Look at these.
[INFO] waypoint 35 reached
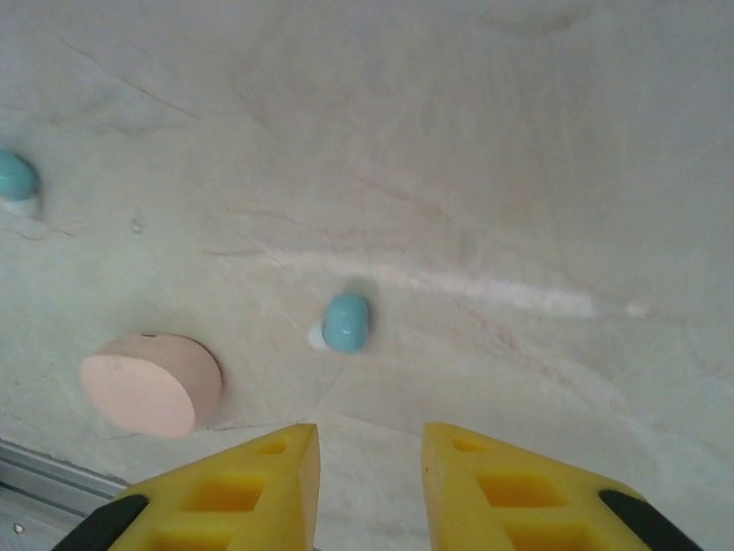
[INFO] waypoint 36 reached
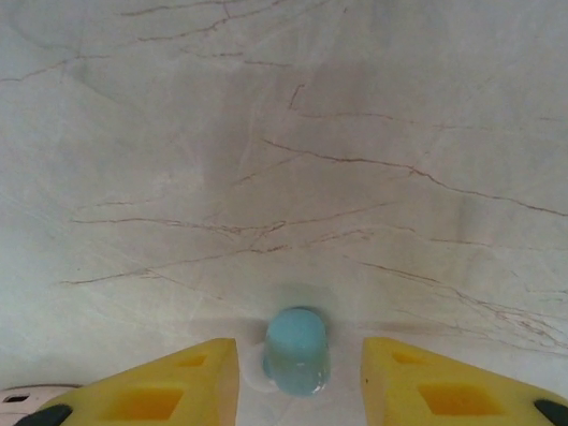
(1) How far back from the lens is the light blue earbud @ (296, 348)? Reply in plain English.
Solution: The depth is 93 mm.
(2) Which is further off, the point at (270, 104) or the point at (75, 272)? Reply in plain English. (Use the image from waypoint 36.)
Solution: It would be the point at (75, 272).
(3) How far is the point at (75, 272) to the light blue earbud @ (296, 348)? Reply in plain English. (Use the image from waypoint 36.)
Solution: Somewhere around 58 mm.
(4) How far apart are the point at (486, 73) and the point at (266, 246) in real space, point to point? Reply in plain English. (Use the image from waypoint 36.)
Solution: Around 54 mm, point to point.
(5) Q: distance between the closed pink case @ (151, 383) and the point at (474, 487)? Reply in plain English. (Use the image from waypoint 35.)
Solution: 150 mm
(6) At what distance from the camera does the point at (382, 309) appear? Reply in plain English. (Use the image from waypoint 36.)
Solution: Around 97 mm.
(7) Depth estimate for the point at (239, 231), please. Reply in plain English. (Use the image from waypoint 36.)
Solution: Depth: 91 mm.
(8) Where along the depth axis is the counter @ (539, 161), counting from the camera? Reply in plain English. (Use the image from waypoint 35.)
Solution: Somewhere near 124 mm.
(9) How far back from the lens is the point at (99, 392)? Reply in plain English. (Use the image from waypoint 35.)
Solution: About 190 mm.
